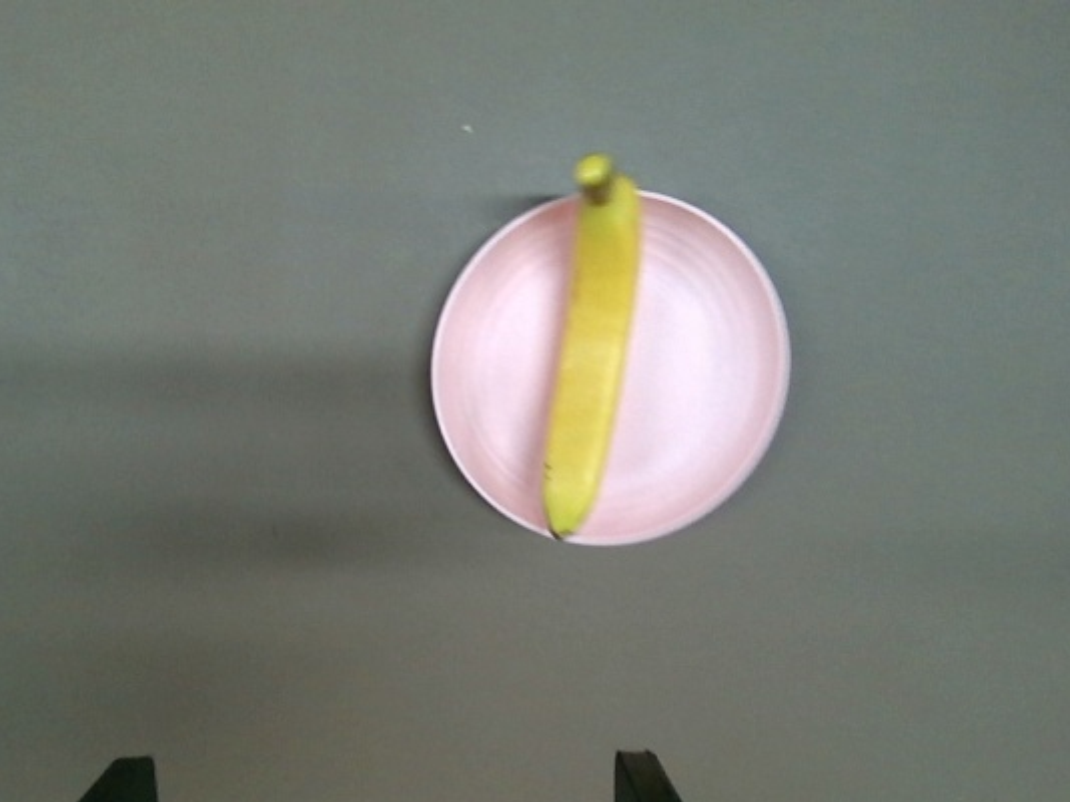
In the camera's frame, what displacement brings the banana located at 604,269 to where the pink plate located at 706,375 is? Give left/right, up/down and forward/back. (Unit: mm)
Right 65mm, down 54mm, forward 28mm.
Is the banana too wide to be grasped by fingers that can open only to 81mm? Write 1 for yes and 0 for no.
0
